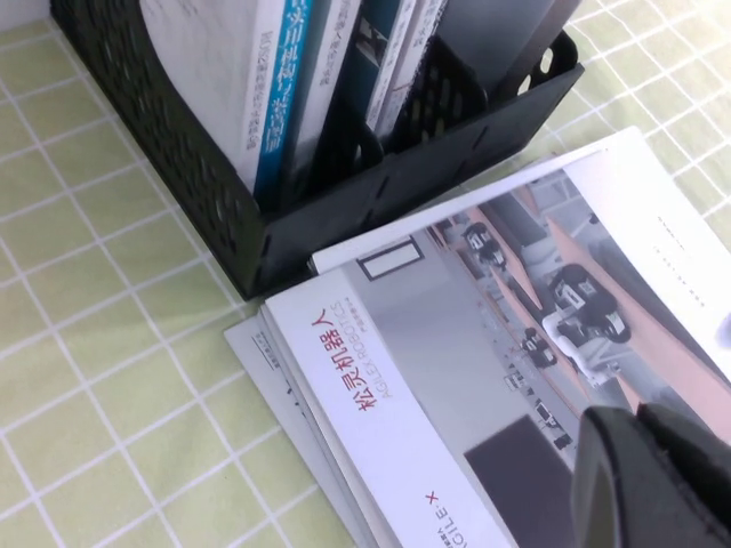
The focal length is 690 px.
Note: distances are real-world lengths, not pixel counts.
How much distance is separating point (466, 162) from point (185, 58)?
0.215 m

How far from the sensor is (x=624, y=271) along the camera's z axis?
1.693 ft

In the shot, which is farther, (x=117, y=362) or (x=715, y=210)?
(x=715, y=210)

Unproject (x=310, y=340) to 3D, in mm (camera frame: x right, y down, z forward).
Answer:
(-35, 36, 422)

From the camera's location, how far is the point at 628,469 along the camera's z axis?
0.092 meters

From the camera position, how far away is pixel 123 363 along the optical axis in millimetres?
417

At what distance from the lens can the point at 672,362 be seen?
48.7 cm

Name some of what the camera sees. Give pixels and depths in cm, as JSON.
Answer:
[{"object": "book holder", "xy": [173, 172], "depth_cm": 46.0}, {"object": "table", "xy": [91, 377], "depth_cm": 40.9}]

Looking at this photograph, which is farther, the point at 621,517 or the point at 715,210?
the point at 715,210

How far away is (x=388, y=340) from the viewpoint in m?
0.435

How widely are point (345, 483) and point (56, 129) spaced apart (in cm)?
30.8

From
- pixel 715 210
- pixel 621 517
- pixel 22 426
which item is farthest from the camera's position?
pixel 715 210

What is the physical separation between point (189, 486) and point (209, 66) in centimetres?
22.8

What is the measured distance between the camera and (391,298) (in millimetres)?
447

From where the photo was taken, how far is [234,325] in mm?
441

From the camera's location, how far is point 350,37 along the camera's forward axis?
36.7 cm

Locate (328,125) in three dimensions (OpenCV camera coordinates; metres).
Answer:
(-0.024, -0.093, 0.412)

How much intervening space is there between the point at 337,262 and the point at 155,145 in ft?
0.470
